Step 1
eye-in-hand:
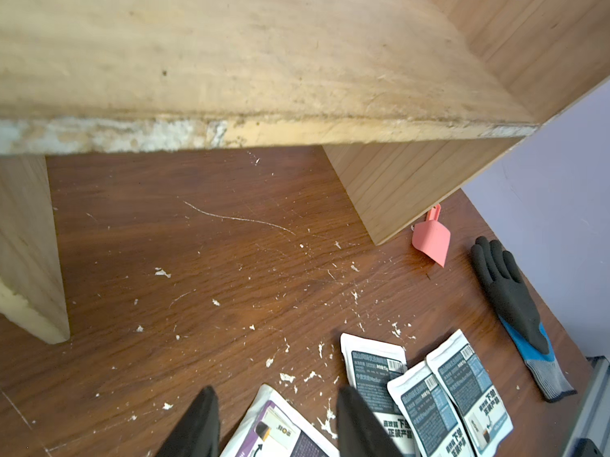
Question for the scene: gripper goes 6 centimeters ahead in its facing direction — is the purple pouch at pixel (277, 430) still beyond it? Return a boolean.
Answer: True
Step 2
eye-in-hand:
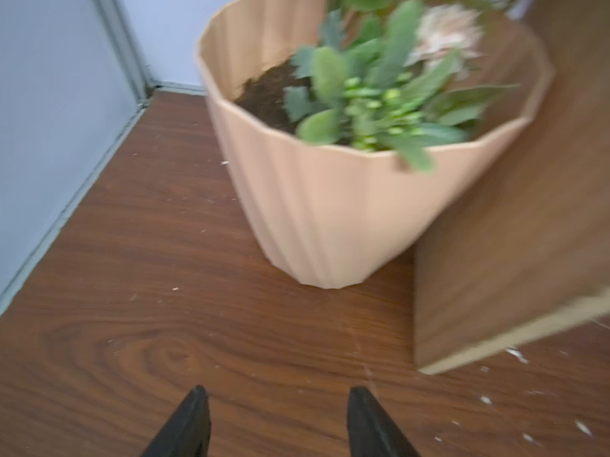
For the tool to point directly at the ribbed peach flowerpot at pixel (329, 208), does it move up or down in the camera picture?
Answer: Up
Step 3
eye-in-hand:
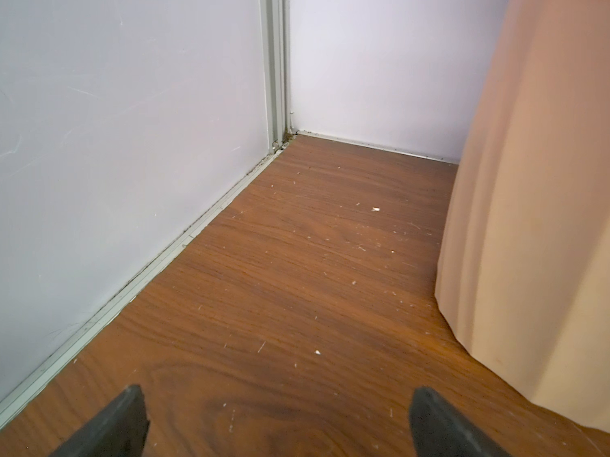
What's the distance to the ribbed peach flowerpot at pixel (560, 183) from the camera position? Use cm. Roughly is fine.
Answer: About 12 centimeters
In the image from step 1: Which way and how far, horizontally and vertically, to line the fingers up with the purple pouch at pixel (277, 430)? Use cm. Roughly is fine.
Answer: Right 0 centimeters; down 17 centimeters
